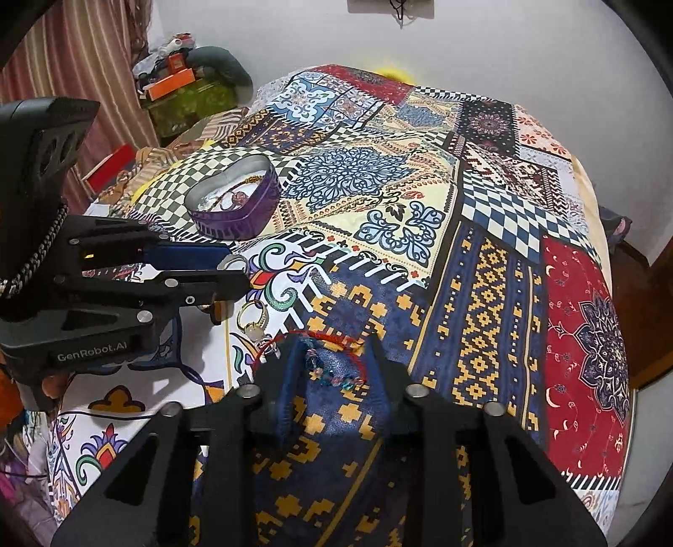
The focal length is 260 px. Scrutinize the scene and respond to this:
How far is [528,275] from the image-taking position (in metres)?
0.152

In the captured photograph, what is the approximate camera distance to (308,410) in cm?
9.8

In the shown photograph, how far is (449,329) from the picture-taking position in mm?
132

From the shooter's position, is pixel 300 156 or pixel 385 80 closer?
pixel 300 156

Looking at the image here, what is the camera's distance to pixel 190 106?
1.097 m

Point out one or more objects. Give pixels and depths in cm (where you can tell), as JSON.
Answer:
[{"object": "purple heart-shaped tin", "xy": [240, 214], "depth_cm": 20.3}, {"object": "gold ring", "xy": [252, 317]}]

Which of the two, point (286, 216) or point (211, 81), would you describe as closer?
point (286, 216)

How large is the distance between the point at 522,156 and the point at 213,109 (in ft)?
5.295

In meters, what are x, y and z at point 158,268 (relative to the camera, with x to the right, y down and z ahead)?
(-0.102, -0.006, 0.133)

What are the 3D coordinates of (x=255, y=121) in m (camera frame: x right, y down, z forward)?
(-0.132, -0.285, 0.400)

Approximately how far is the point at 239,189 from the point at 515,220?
0.256 metres

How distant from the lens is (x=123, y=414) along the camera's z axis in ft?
0.295

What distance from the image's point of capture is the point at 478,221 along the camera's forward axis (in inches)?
6.73

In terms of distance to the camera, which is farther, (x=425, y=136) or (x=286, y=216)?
(x=425, y=136)

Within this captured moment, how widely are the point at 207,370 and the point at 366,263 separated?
0.106m

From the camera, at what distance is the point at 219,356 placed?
119mm

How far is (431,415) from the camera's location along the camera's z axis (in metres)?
0.064

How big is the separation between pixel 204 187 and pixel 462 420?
0.291m
